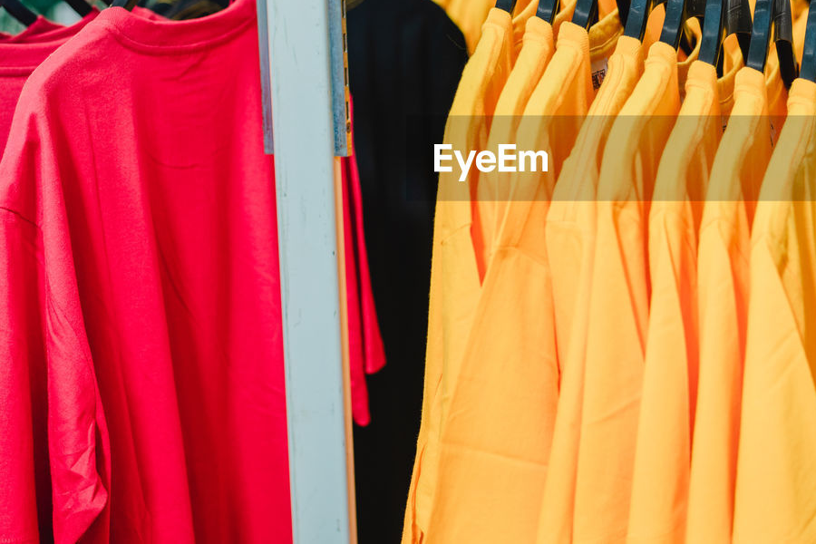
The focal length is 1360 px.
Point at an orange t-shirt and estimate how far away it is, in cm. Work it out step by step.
Pixel: (454, 261)
Opposite edges: (412, 539), (496, 11)
Size in the image = sqrt((496 - 412)^2 + (539 - 11)^2) = 535 px
True size ≈ 44.9 cm
Depth = focal length * true size / size in the image = 1360 * 44.9 / 535 = 114.1 cm
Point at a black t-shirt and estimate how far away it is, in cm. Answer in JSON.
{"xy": [397, 216], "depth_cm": 146.7}
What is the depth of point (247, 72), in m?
1.269
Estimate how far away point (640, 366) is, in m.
1.090
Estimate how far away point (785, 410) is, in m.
1.060
